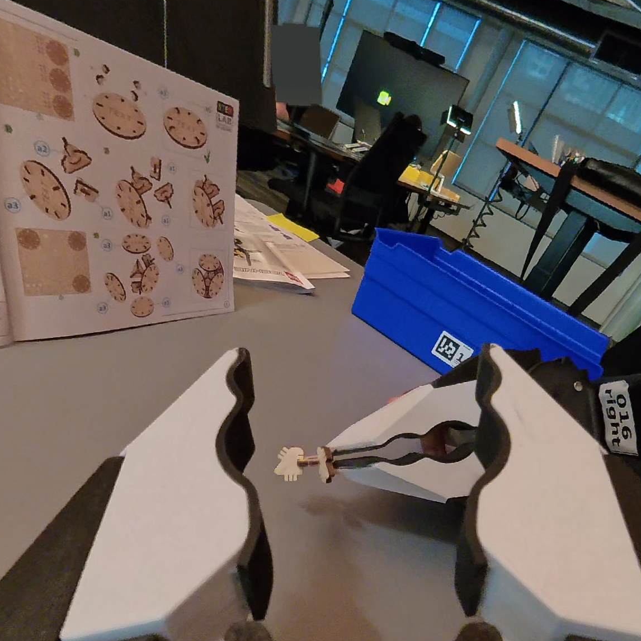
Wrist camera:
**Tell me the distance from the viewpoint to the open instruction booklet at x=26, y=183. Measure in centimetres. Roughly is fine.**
28

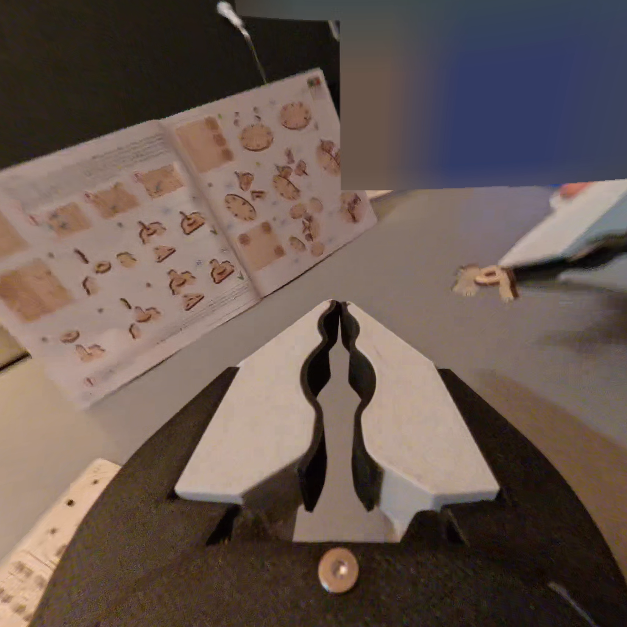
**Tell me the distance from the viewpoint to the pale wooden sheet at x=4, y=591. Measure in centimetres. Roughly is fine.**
19

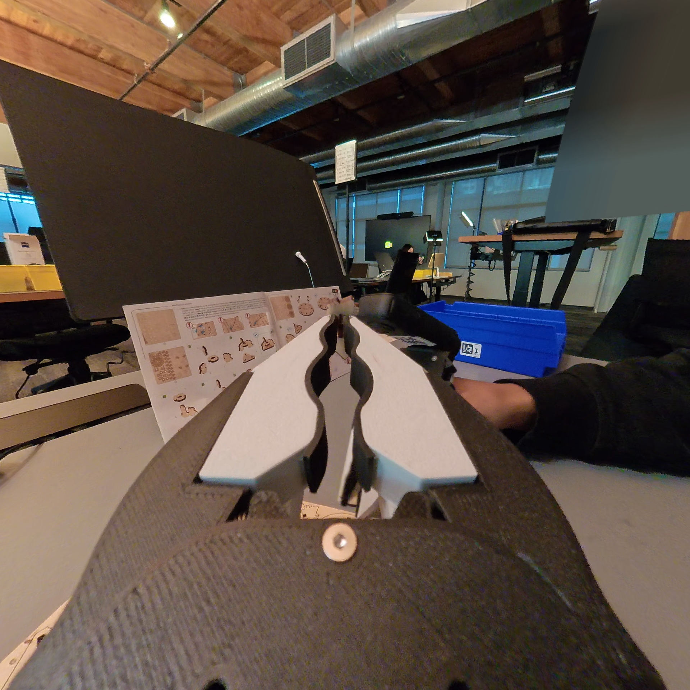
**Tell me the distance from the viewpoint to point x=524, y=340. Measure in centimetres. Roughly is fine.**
53

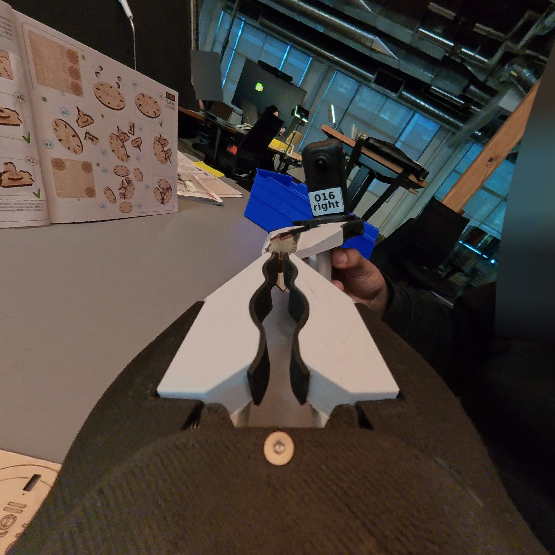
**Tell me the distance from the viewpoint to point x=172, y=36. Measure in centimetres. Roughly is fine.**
35

